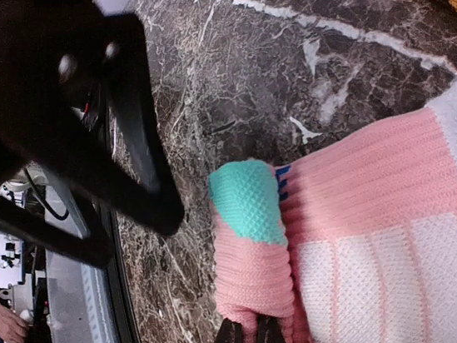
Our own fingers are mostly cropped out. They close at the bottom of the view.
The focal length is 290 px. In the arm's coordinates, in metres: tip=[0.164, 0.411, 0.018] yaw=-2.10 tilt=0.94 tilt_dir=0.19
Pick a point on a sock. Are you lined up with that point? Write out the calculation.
Sock: pixel (390, 281)
Where the gripper would land if it went straight down: (273, 322)
Error right in the image ≈ 0.050 m
Error up in the image ≈ 0.020 m
Image right, in the arm's axes = (cos(yaw), sin(yaw)) = (cos(-2.10), sin(-2.10)) = (-0.505, -0.863)
Image up, in the arm's axes = (-sin(yaw), cos(yaw)) = (0.863, -0.505)
Move = error right * image right + error up * image up = 0.050 * (-0.505, -0.863) + 0.020 * (0.863, -0.505) = (-0.008, -0.053) m
New position = tip + move = (0.164, 0.411) + (-0.008, -0.053) = (0.156, 0.358) m
Distance to move = sqrt((-0.008)^2 + (-0.053)^2) = 0.054 m
Lined up (within 0.02 m)? 0.054 >= 0.02, so no
